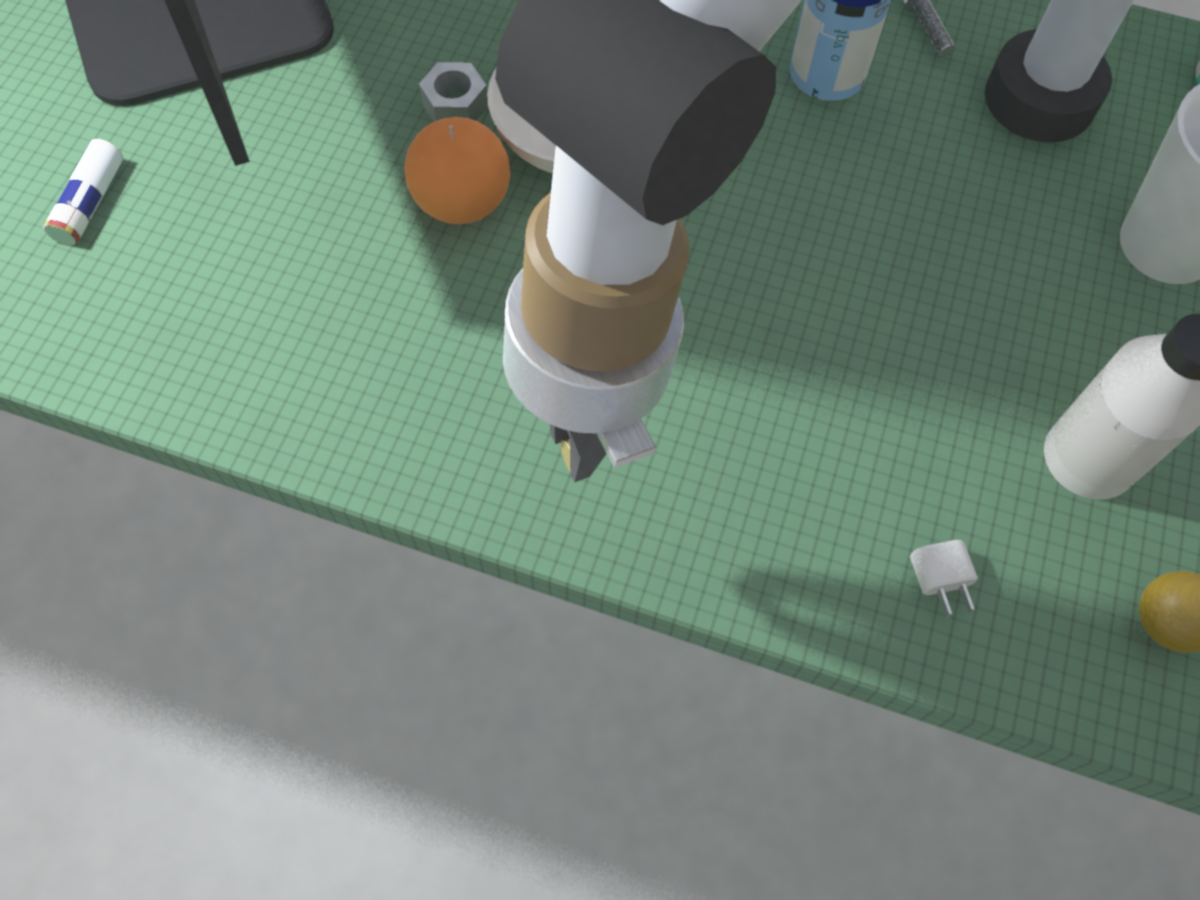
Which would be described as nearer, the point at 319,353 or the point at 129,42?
the point at 319,353

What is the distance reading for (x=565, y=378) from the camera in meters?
0.42

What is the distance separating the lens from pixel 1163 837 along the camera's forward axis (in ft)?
4.42

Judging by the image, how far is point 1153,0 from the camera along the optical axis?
194.8cm

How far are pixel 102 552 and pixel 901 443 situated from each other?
1.19m

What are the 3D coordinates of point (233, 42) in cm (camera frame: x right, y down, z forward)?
(-25.2, -28.0, 76.3)

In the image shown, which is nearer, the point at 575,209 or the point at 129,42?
the point at 575,209

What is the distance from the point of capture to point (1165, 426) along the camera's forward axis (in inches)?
21.83

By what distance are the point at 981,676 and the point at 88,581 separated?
4.061 feet

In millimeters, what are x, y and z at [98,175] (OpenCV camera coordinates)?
(-318, -174, 704)

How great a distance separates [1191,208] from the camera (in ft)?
2.09

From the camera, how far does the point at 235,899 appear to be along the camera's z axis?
1.30 metres

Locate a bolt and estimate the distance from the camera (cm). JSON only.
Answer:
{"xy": [932, 26], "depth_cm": 77.6}

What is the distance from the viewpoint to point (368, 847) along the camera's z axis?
1327 mm

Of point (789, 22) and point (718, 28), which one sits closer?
point (718, 28)

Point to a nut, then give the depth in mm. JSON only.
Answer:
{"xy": [452, 82], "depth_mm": 752}

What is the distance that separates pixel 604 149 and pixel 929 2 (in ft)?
1.88

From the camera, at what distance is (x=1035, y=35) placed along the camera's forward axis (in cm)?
71.8

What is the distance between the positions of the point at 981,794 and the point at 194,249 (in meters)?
1.13
